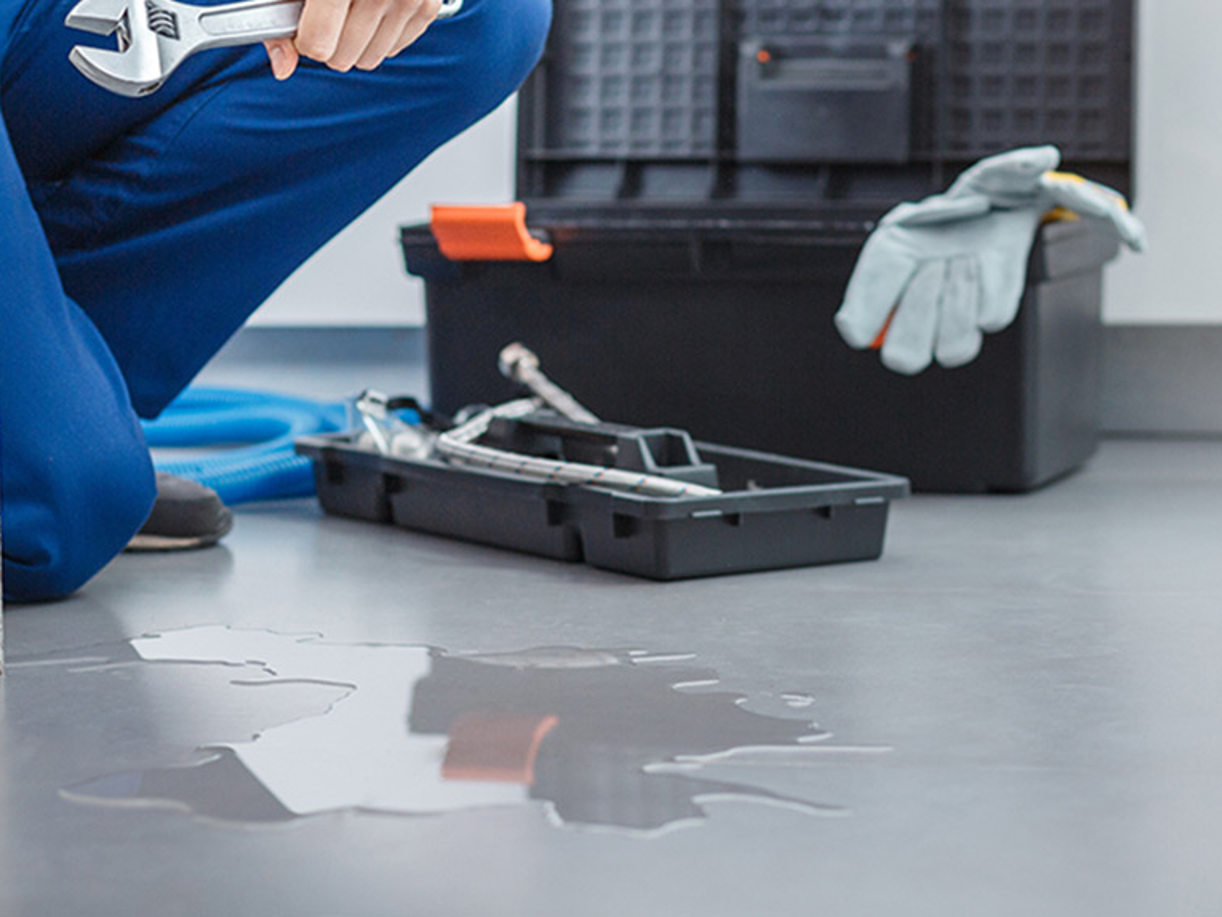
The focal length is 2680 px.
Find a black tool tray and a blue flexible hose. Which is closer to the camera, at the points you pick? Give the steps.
Black tool tray: pixel (618, 520), depth: about 157.2 cm
Blue flexible hose: pixel (243, 440), depth: about 209.6 cm
Depths: 157.2 < 209.6
Closer to the camera: black tool tray
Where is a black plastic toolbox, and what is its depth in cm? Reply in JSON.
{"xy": [794, 167], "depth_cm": 213.6}
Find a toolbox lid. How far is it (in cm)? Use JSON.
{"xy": [819, 56], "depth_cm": 211.3}
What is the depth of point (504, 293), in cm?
196.5
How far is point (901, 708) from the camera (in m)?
1.33
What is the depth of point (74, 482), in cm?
151.2
